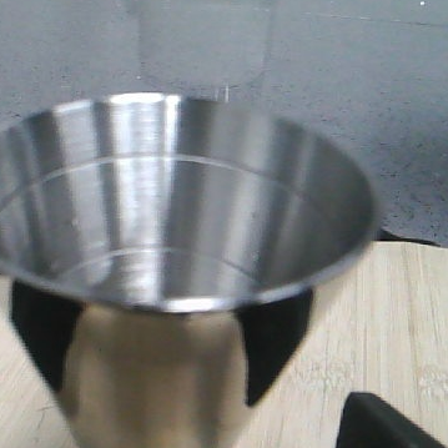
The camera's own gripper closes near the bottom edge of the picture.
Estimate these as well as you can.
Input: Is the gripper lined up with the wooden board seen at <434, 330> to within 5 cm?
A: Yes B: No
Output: B
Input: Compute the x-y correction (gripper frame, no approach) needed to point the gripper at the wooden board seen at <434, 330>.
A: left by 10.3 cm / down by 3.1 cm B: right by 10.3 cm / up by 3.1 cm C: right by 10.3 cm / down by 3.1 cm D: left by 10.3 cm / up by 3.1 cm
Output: C
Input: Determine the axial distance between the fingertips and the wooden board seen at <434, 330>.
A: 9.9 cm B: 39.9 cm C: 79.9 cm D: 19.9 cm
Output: A
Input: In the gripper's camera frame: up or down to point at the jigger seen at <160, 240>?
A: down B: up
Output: B
